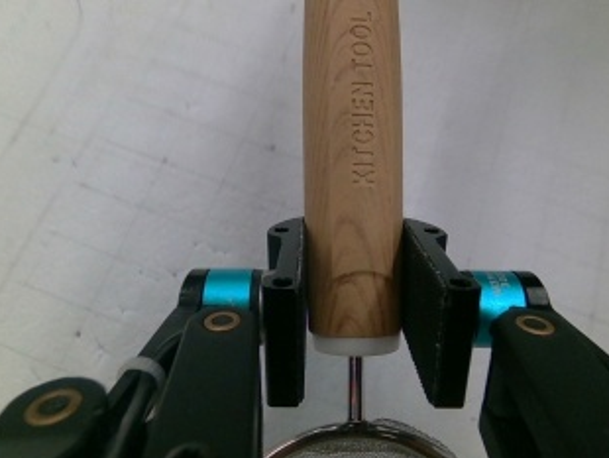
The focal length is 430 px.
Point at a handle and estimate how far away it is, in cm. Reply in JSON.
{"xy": [350, 26], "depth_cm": 9.7}
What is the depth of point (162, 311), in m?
0.143
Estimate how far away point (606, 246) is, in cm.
16.3
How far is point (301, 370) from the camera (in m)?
0.082
